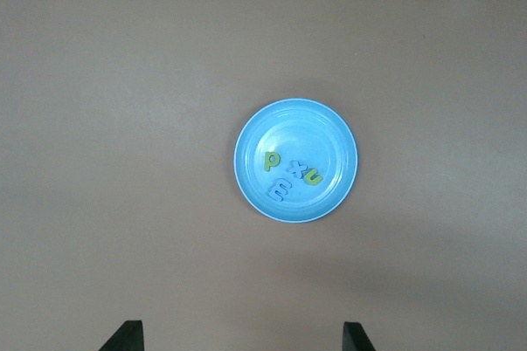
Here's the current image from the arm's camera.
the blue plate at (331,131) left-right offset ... 0.119 meters to the right
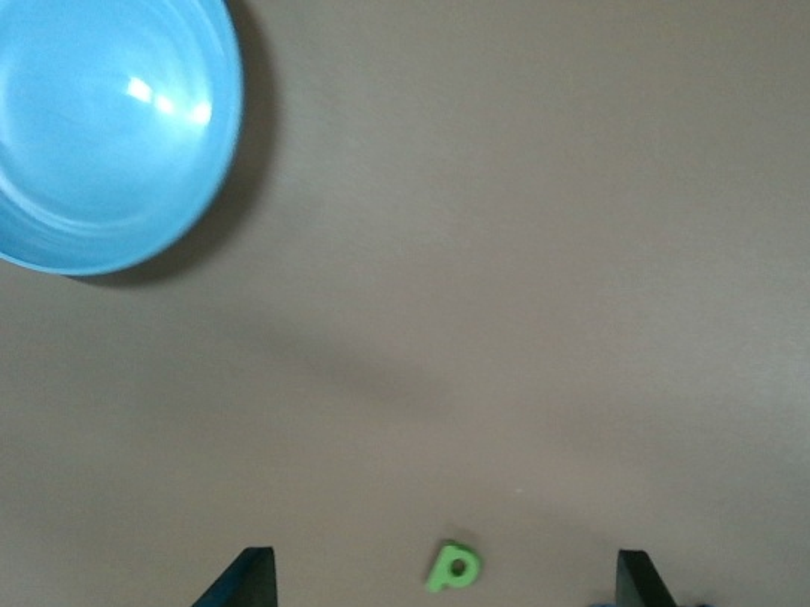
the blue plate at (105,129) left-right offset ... 0.200 meters to the left
